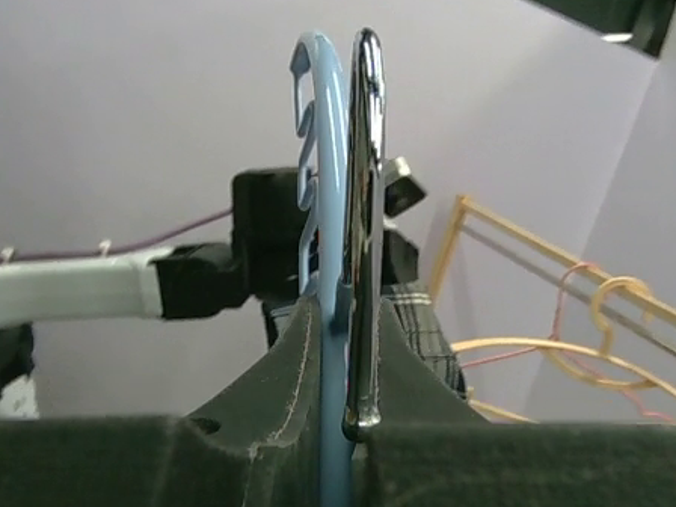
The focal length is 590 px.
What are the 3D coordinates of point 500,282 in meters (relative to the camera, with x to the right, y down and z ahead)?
(0.288, 0.052, 1.038)

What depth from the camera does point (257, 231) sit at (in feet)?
1.71

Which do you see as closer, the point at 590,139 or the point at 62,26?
the point at 62,26

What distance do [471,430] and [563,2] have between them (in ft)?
11.47

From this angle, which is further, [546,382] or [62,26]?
[546,382]

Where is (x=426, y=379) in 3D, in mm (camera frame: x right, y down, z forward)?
(14, 20, 93)

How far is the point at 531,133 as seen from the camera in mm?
967

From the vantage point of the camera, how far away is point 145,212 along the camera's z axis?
0.84 m

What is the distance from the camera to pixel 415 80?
2.897 feet

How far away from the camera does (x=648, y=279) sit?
93.7cm

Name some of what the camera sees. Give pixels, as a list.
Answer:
- blue hanger [319, 141]

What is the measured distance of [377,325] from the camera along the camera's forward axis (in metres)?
0.12

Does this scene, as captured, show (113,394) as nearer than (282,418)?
No

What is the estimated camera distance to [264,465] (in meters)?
0.04

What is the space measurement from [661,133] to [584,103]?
0.454 ft

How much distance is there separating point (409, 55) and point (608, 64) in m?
0.37

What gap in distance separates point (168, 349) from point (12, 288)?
1.238 ft

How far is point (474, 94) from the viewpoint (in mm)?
916
